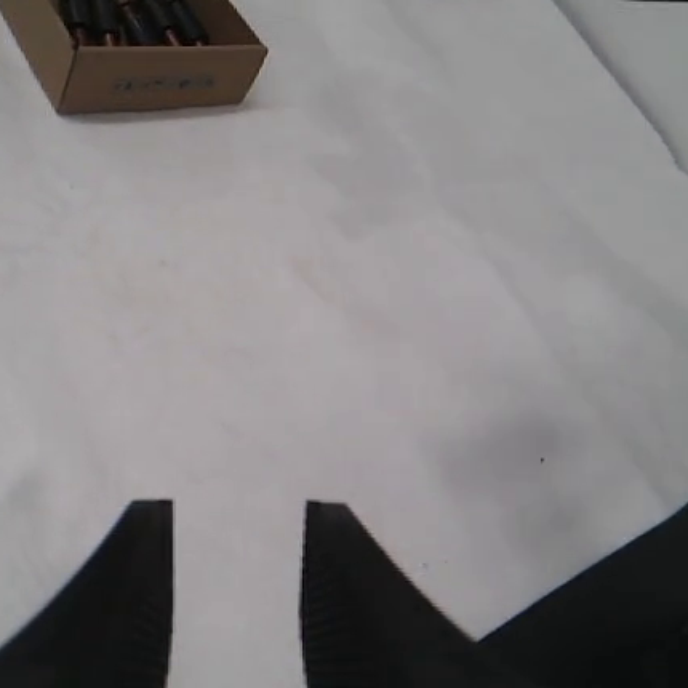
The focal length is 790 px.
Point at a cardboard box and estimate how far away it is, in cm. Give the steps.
Location: (146, 82)
Opposite edges: (26, 57), (264, 57)
Span in the image = 264 − 26 = 238 px
Real span ≈ 15.4 cm
Distance from the camera = focal length × real span ÷ span in the image = 790 × 15.4 ÷ 238 = 51.1 cm
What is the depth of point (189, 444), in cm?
42.6
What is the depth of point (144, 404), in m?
0.43
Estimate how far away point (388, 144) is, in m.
0.64
